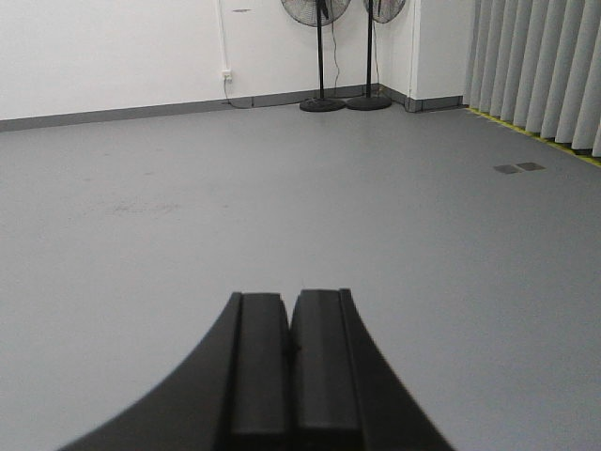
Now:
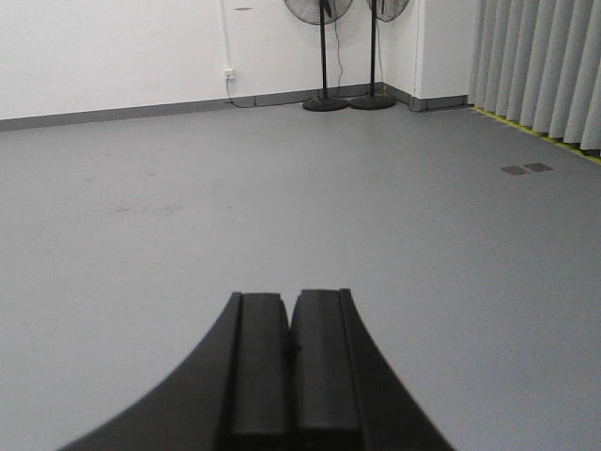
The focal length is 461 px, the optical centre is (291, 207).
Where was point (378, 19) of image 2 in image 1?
[375, 20]
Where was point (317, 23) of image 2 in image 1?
[314, 24]
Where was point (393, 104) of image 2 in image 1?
[389, 105]
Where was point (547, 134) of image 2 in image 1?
[539, 134]
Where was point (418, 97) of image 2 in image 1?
[413, 97]
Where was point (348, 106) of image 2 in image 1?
[345, 107]
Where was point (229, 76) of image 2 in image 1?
[227, 77]
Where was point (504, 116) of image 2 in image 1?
[498, 117]
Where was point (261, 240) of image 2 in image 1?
[258, 237]
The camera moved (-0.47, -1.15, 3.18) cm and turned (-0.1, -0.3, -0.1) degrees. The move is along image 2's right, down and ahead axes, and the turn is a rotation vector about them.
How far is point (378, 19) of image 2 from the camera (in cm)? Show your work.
Match in image 1: (375, 20)
Lens distortion: small
With the camera's turn undone = (375, 20) rotated by (0.1, 0.3, 0.1) degrees = (378, 19)
Shift in x = 378 − 378 = 0 px, too small to triangulate
Depth ≈ 368.1 cm
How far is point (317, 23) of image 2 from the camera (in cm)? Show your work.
Match in image 1: (314, 24)
Lens distortion: small
With the camera's turn undone = (314, 24) rotated by (0.1, 0.3, 0.1) degrees = (317, 23)
Shift in x = 317 − 317 = 0 px, too small to triangulate
Depth ≈ 370.9 cm
